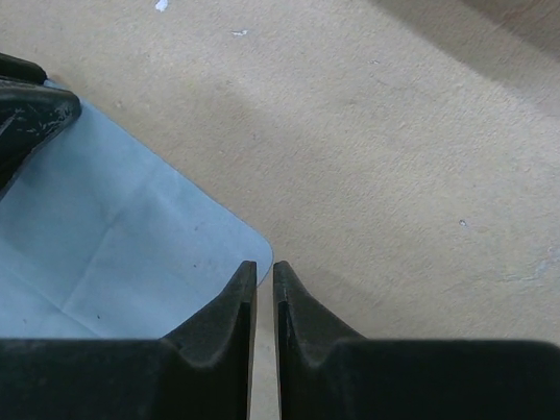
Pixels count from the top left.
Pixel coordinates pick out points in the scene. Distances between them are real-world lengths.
range the point at (289, 196) to the point at (216, 319) ... 88 millimeters.
the point at (177, 156) to the point at (530, 263) straight line ... 148 millimeters.
the point at (530, 263) range from camera ... 158 millimeters.
distance camera to the point at (177, 156) ... 177 millimeters.
